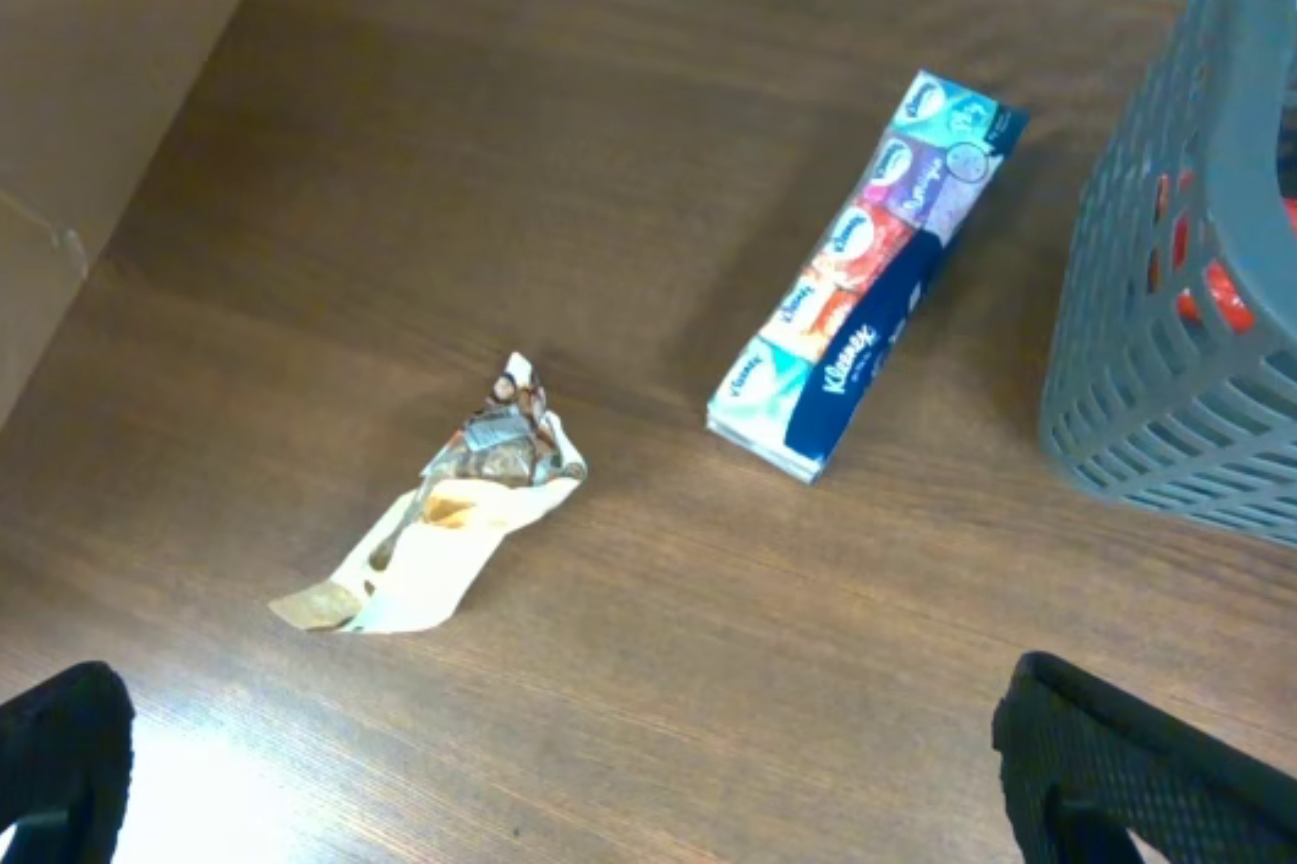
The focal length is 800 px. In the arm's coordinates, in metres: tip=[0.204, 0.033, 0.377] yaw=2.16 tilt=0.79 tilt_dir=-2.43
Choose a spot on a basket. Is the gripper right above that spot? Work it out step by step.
Basket: pixel (1212, 414)
Where the gripper would land: (679, 696)
Error right in the picture ≈ 0.205 m
Error up in the picture ≈ 0.100 m
Picture right, in the arm's axes = (cos(yaw), sin(yaw)) = (cos(2.16), sin(2.16)) = (-0.556, 0.831)
Picture up, in the arm's axes = (-sin(yaw), cos(yaw)) = (-0.831, -0.556)
Move = error right × picture right + error up × picture up = 0.205 × (-0.556, 0.831) + 0.100 × (-0.831, -0.556) = (-0.197, 0.115) m
New position = tip + move = (0.204, 0.033) + (-0.197, 0.115) = (0.007, 0.148) m
Length of the move = √((-0.197)² + 0.115²) = 0.228 m
Lined up (within 0.02 m)? 0.228 ≥ 0.02, so no
